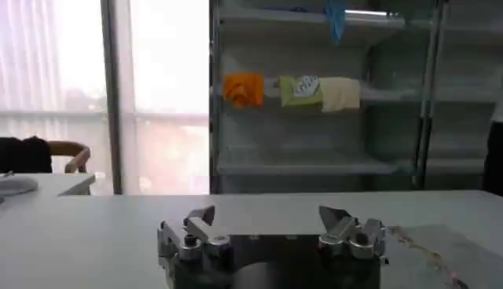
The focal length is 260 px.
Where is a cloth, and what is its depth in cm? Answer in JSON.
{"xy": [244, 84], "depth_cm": 115.6}
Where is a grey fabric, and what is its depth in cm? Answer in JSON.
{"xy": [411, 272], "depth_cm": 38.2}
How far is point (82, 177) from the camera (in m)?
0.80
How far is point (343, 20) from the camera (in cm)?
118.3
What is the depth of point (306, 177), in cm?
161.9
